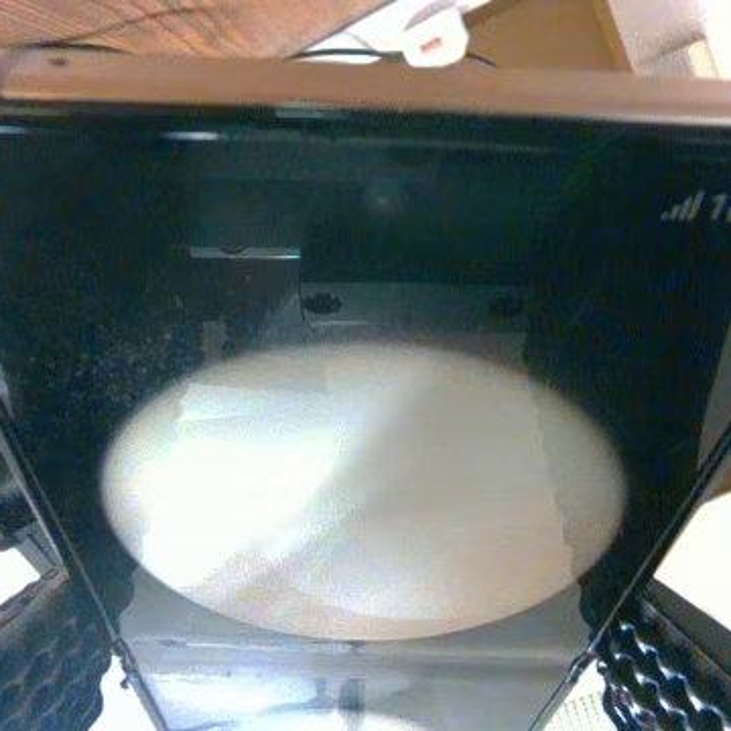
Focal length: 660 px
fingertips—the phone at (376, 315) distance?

That's about 5.4 cm.

